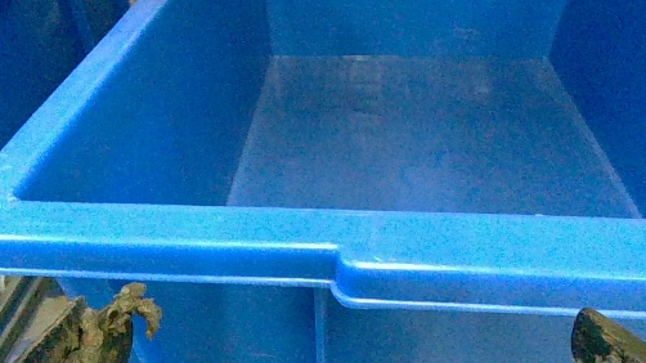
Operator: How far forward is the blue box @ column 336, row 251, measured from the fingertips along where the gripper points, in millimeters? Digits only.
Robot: 32
